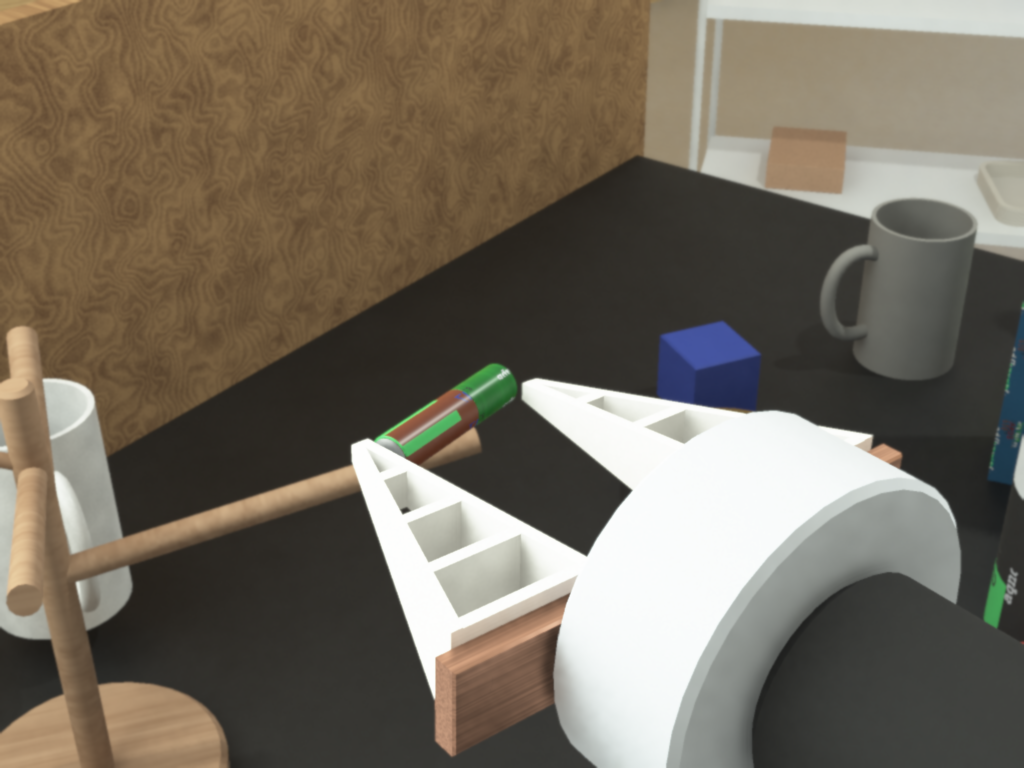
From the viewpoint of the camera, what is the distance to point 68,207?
838 mm

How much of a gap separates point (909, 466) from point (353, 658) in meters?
0.38

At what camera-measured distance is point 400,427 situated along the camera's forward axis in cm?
32.6

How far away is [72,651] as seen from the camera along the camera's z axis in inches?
24.86

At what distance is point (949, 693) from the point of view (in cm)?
22.5

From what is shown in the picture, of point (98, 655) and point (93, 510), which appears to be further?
point (98, 655)

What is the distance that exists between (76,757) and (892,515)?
53.5cm

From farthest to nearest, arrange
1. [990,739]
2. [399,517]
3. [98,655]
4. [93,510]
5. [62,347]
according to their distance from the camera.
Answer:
1. [62,347]
2. [98,655]
3. [93,510]
4. [399,517]
5. [990,739]

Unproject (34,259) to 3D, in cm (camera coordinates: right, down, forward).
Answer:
(-27.6, -7.2, 83.0)

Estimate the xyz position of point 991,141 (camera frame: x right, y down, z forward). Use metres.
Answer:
(1.204, -0.609, 3.606)

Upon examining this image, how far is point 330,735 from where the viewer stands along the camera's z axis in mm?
714

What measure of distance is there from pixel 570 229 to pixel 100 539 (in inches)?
22.98

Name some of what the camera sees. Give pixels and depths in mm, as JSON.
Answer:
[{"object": "battery", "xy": [451, 415], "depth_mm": 334}]

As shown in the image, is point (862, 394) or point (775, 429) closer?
point (775, 429)

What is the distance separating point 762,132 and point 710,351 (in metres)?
2.85

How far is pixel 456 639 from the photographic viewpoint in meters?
0.25

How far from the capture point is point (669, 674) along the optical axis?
23.7 cm

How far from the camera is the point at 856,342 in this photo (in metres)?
1.02
